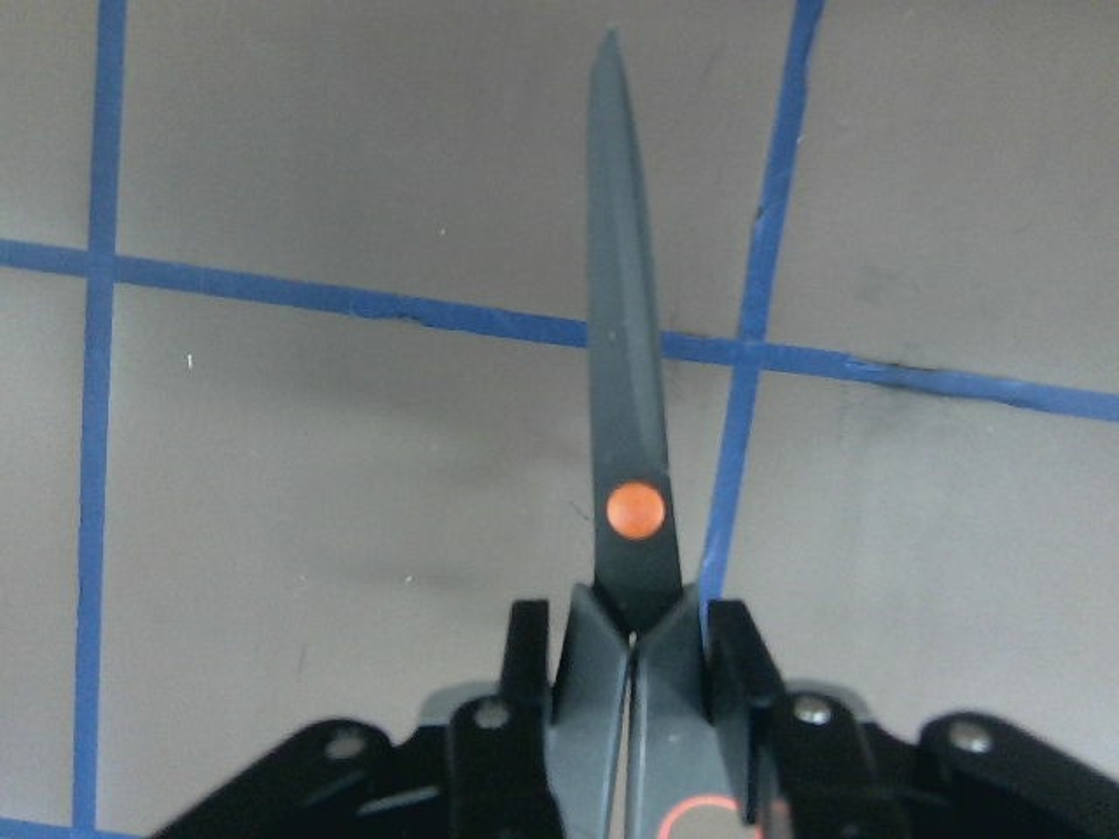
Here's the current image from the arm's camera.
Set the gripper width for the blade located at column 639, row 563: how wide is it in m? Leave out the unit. 0.013
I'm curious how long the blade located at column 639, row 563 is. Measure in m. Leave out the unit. 0.103
